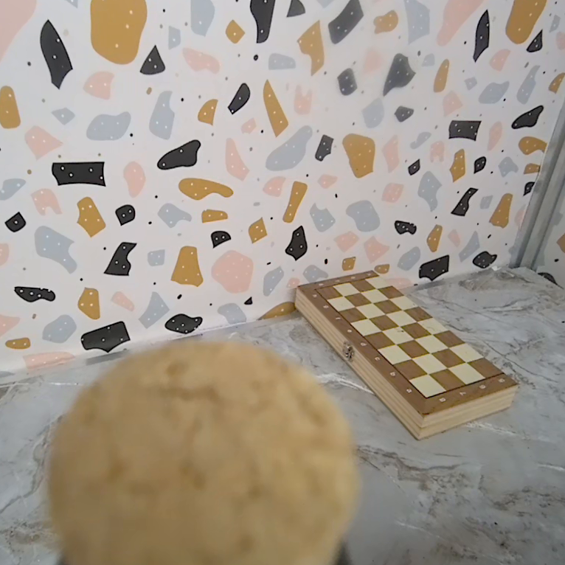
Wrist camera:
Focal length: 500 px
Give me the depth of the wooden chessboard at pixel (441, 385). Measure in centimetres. Looks like 50.3 centimetres.
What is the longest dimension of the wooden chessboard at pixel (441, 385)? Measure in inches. About 9.5 inches, I think.
